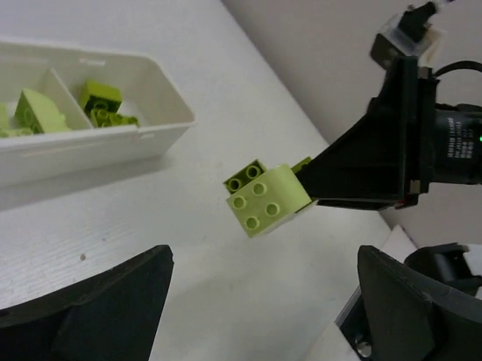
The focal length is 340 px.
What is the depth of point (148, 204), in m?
0.343
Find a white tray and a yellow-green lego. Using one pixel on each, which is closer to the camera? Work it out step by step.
White tray: pixel (55, 70), depth ~ 30.3 cm
Yellow-green lego: pixel (269, 201), depth ~ 22.6 cm
Comparison: 22.6 < 30.3
Answer: yellow-green lego
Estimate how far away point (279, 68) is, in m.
0.775
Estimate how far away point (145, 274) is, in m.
0.119
